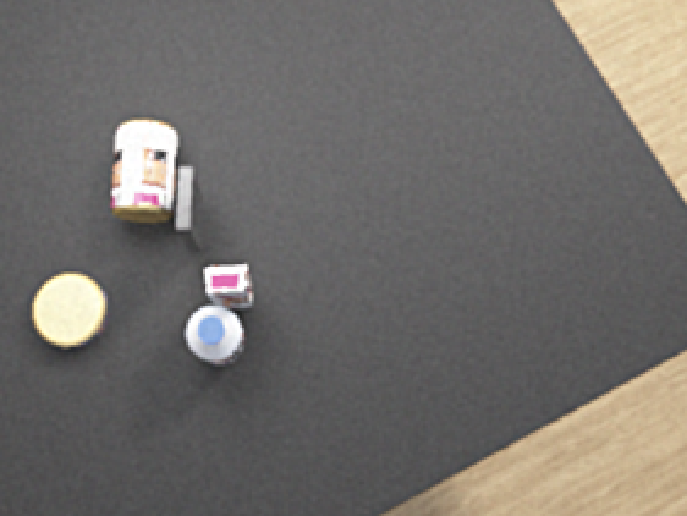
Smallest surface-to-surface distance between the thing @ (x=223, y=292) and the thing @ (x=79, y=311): 13.1 cm
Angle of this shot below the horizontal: 78°
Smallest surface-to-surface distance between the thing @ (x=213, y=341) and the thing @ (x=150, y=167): 12.7 cm
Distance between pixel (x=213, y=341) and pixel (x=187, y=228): 12.5 cm
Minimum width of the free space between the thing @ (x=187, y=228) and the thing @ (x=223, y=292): 5.0 cm
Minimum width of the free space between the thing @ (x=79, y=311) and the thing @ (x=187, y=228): 11.4 cm
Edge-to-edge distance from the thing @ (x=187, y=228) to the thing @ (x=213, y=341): 8.2 cm
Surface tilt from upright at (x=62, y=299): 90°
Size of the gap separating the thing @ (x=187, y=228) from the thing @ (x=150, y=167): 1.7 cm
